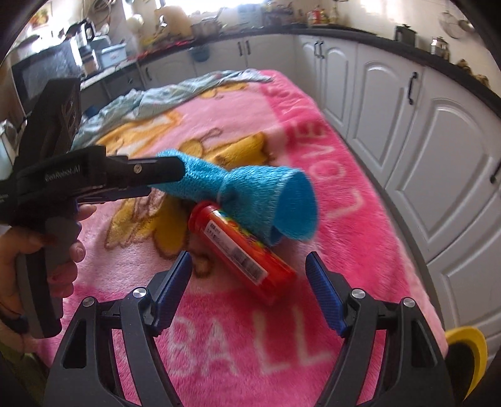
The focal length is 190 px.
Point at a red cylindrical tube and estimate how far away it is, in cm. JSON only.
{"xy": [261, 270], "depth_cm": 11.1}
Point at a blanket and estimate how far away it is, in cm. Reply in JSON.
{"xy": [228, 349], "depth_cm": 10.6}
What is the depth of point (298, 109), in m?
0.28
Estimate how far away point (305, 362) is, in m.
0.09
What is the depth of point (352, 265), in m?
0.13
